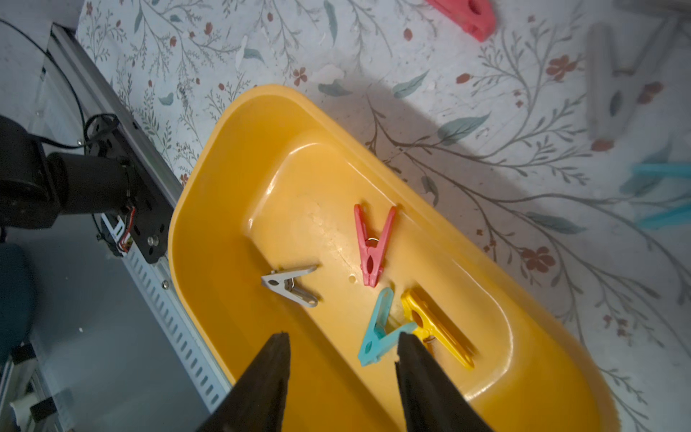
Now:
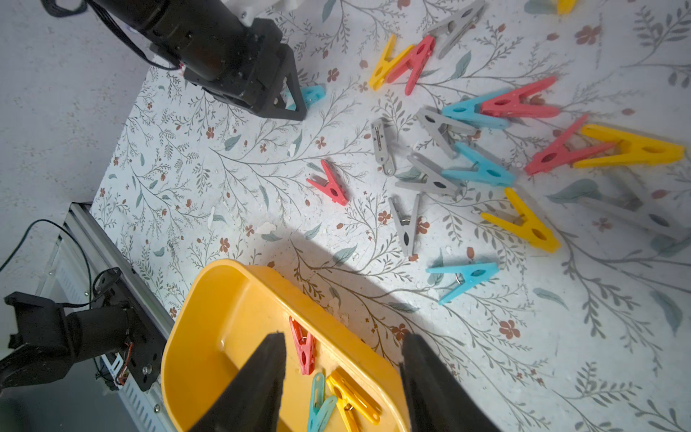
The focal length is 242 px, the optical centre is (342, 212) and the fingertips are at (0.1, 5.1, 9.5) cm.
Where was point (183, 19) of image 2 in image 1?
out of view
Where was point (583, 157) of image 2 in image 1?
out of view
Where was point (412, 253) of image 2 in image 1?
[611, 135]
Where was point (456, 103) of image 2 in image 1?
out of view
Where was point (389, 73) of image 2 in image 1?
out of view
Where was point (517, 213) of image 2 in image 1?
out of view
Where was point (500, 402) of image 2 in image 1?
out of view
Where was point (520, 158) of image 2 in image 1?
out of view
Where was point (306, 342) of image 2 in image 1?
[376, 244]
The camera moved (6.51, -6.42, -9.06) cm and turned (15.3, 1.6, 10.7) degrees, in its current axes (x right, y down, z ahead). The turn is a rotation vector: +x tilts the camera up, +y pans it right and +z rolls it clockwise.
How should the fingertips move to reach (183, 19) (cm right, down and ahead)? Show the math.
Match in image 1: out of view, so can't triangulate
Depth ≈ 16.6 cm
Right of the camera ≈ -10.9 cm
Down from the camera ≈ -12.3 cm
Offset = (right, down, depth) − fingertips = (-10.9, -12.3, 16.6) − (0.1, 5.1, 9.5) = (-11.0, -17.4, 7.1) cm
Between the fingers? no
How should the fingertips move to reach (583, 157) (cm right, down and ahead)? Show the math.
Match in image 1: out of view, so can't triangulate
Depth ≈ 18.8 cm
Right of the camera ≈ 18.8 cm
Down from the camera ≈ -4.0 cm
Offset = (right, down, depth) − fingertips = (18.8, -4.0, 18.8) − (0.1, 5.1, 9.5) = (18.7, -9.1, 9.3) cm
Between the fingers? no
